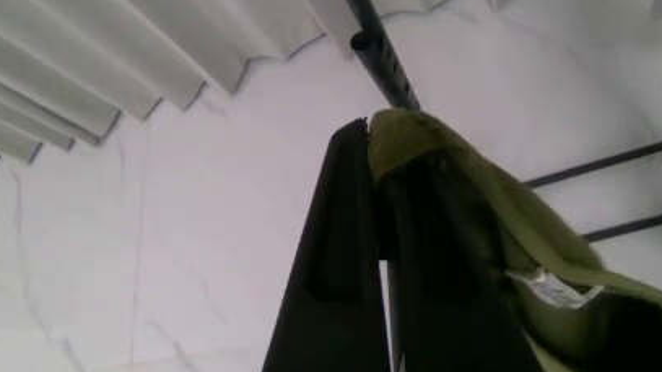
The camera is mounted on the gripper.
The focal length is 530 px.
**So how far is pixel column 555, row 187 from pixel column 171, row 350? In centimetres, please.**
102.3 centimetres.

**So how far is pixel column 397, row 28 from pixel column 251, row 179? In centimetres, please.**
59.2 centimetres.

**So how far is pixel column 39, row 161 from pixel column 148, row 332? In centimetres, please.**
87.0 centimetres.

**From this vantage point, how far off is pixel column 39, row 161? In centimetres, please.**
188.6 centimetres.

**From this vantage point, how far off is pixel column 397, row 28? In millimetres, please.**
1460 millimetres.

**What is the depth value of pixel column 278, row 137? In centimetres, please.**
149.5 centimetres.

